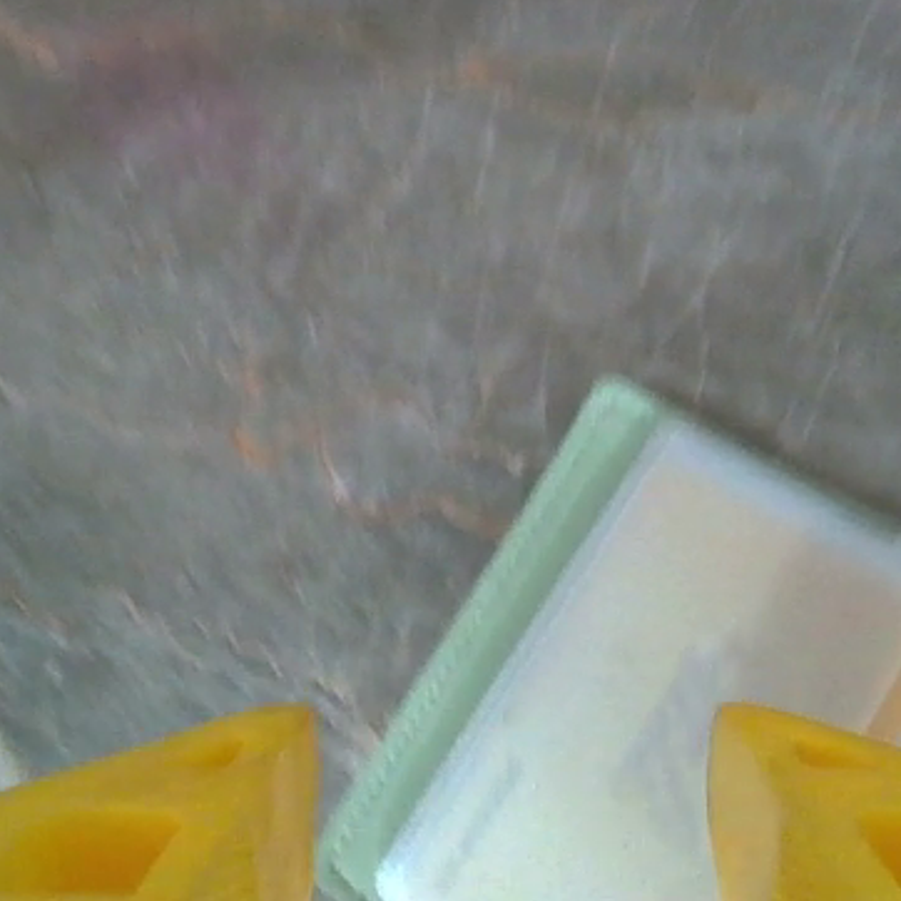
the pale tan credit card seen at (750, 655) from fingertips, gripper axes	Right by 3.9 centimeters, then down by 3.7 centimeters, then forward by 5.5 centimeters.
